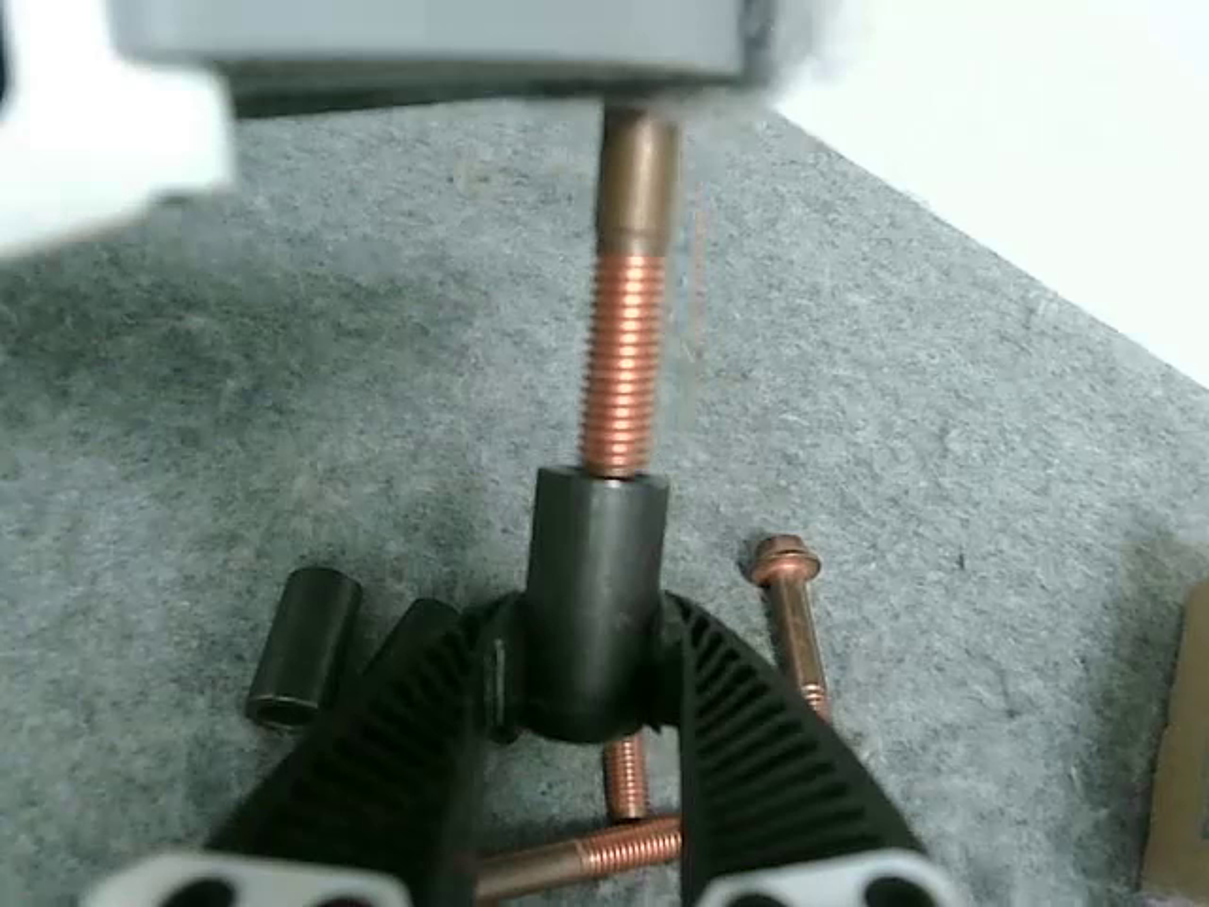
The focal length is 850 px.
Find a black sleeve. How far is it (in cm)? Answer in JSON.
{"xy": [595, 599], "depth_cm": 11.7}
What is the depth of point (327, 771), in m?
0.082
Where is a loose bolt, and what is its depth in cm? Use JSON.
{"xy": [792, 615], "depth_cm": 23.5}
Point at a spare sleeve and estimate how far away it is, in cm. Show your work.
Location: (303, 647)
Opposite edges: (283, 728), (336, 570)
Apparent size = sqrt((336 - 283)^2 + (728 - 570)^2) = 167 px
True size: about 3.6 cm
Depth = focal length * true size / apparent size = 850 * 3.6 / 167 = 18.3 cm
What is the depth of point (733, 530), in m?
0.263
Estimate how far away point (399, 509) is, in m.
0.234
